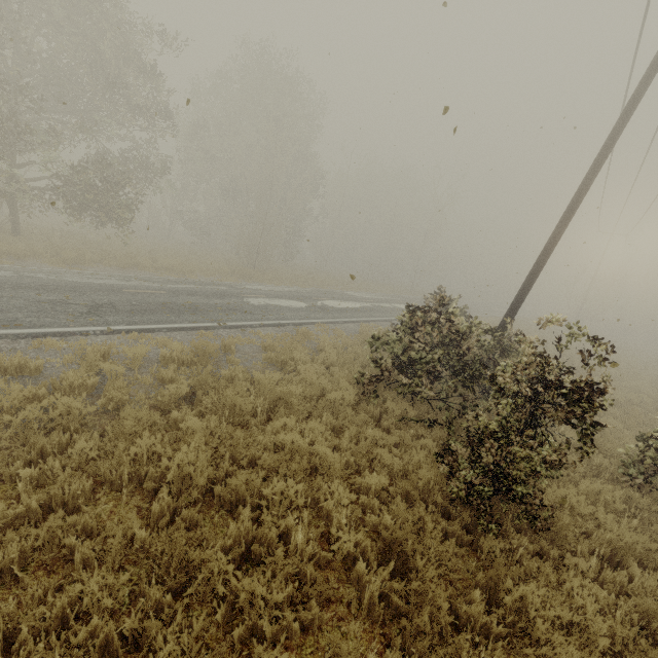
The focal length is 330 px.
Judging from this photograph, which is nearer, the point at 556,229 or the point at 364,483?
the point at 364,483

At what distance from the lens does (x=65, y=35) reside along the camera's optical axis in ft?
53.4

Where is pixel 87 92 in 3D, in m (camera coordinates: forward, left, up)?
(17.08, 12.52, 12.30)

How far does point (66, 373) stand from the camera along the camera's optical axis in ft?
20.1

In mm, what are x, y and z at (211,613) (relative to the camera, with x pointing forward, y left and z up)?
(3256, 1165, -2813)

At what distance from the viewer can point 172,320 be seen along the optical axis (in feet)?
33.8

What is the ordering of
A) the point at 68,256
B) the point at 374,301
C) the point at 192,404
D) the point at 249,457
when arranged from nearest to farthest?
1. the point at 249,457
2. the point at 192,404
3. the point at 68,256
4. the point at 374,301

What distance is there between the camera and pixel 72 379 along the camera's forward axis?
5707 millimetres

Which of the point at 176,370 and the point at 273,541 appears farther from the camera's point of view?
the point at 176,370

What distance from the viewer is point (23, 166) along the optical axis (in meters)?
15.9

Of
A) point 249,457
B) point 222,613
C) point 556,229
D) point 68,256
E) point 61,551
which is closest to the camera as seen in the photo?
point 222,613

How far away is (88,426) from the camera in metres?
5.34

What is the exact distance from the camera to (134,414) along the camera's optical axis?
202 inches

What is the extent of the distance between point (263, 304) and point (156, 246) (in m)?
18.3

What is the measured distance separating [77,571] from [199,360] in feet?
16.4

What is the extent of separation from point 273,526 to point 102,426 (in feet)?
11.5

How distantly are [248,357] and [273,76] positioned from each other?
1046 inches

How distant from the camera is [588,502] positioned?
547cm

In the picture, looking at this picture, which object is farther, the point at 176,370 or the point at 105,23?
the point at 105,23

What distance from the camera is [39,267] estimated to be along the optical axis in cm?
1349

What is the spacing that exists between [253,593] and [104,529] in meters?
1.92

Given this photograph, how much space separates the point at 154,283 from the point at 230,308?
4046 mm
